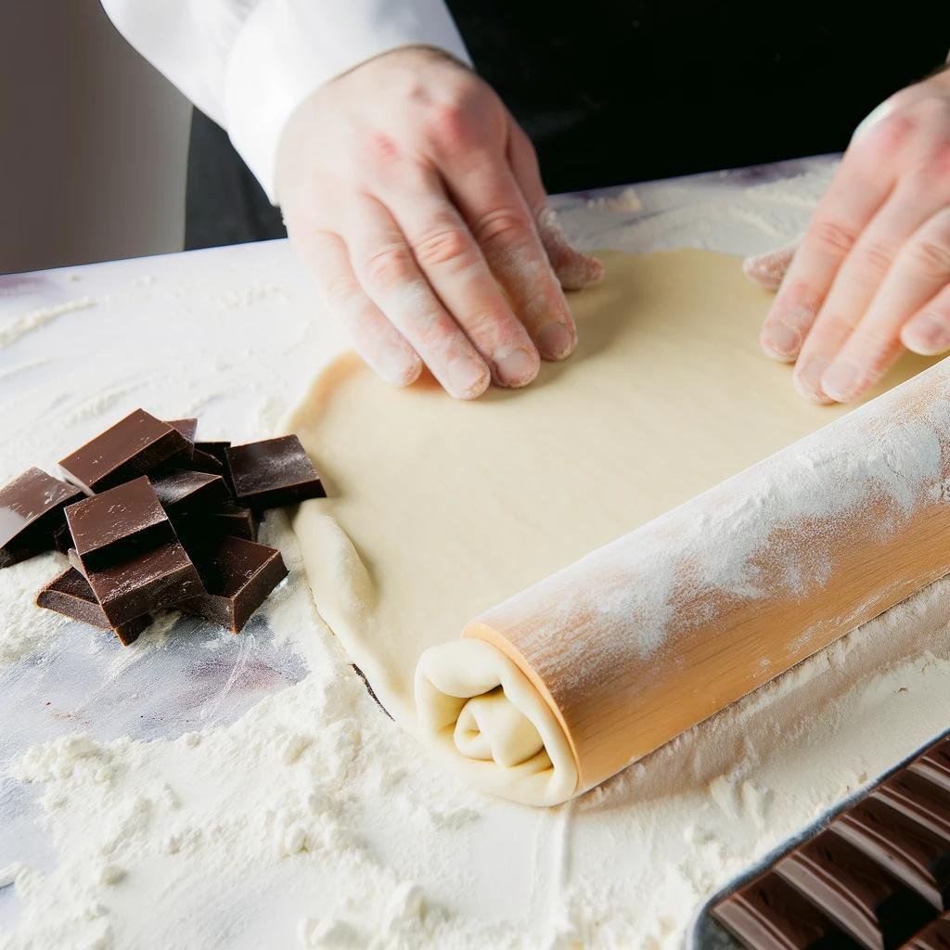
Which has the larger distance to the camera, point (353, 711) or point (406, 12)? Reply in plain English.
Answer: Ranking point (353, 711) and point (406, 12) by depth, the farther comes out as point (406, 12).
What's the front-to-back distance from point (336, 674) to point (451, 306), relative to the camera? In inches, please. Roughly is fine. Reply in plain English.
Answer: Along the optical axis, point (451, 306) lies beyond point (336, 674) by 5 inches.
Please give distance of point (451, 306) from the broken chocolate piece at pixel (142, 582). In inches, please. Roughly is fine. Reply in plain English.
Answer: In the real scene, point (451, 306) and the broken chocolate piece at pixel (142, 582) are separated by 8 inches, point to point.
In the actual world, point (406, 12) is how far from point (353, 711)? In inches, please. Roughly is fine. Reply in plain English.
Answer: In the real scene, point (406, 12) and point (353, 711) are separated by 16 inches, point to point.
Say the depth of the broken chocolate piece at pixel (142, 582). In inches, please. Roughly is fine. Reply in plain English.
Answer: The distance between the lens and the broken chocolate piece at pixel (142, 582) is 23 inches.
